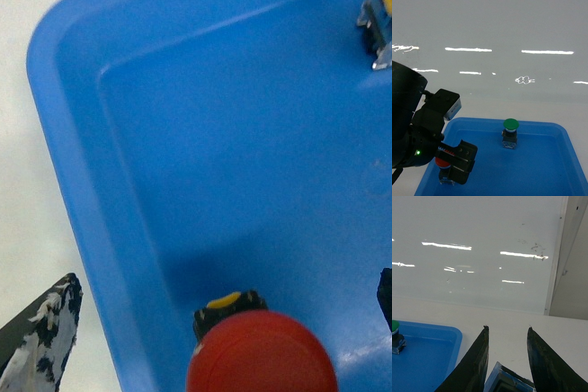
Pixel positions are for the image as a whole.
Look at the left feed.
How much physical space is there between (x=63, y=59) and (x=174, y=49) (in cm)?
5.5

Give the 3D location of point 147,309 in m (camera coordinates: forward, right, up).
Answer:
(0.150, -0.020, -0.047)

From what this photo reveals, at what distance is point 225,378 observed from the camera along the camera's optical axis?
0.261 ft

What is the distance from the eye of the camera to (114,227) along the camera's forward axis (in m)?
0.155

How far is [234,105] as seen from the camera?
0.182m

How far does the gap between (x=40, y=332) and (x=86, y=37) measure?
0.146 m

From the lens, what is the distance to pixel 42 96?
16.1 centimetres

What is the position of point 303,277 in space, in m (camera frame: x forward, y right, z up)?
(0.161, 0.048, -0.036)

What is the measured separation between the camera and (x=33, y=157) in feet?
0.607

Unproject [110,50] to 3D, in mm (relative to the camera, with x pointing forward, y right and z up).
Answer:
(186, -43, 73)

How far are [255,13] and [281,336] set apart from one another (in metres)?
0.168

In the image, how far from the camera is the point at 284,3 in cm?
19.2

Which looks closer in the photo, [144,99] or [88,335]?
[88,335]

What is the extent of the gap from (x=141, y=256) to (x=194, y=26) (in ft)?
0.394

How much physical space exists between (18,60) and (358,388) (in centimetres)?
22.8

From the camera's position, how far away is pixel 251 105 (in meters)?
0.182

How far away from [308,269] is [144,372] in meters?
0.081

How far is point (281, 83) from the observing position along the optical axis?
0.184 metres

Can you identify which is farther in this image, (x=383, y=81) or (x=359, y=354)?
(x=383, y=81)

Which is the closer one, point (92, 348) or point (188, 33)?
point (92, 348)

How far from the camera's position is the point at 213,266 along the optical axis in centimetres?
16.4
